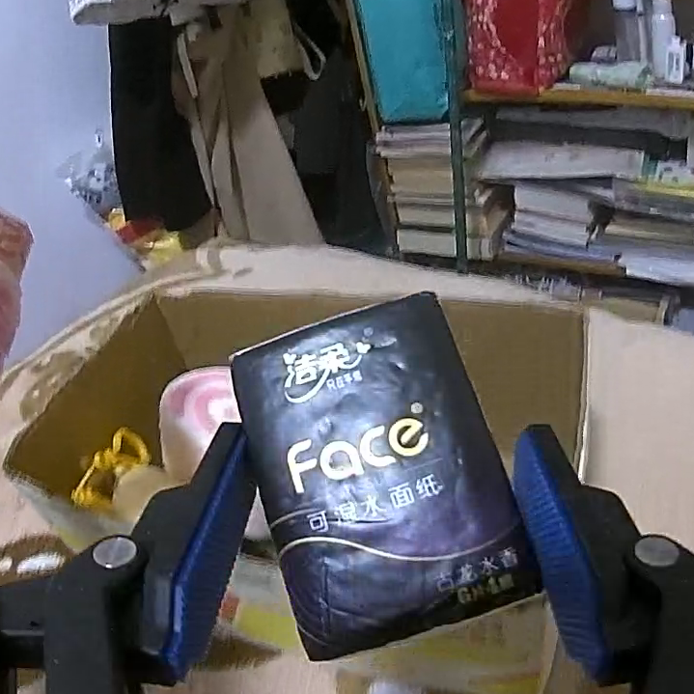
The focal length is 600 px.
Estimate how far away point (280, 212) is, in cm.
121.9
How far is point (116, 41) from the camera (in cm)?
100.1
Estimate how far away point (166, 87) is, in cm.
104.5
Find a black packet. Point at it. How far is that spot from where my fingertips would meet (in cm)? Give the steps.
Where the fingertips would meet: at (390, 448), depth ≈ 12.9 cm
Black packet: at (385, 490), depth ≈ 10.5 cm
Forward = object depth - fingertip depth = 10.5 - 12.9 = -2.4 cm
Right of the fingertips ≈ -0.1 cm
Down from the fingertips ≈ 0.1 cm
Distance = √(forward² + right² + down²) = √((-2.4)² + (-0.1)² + 0.1²) = 2.4 cm
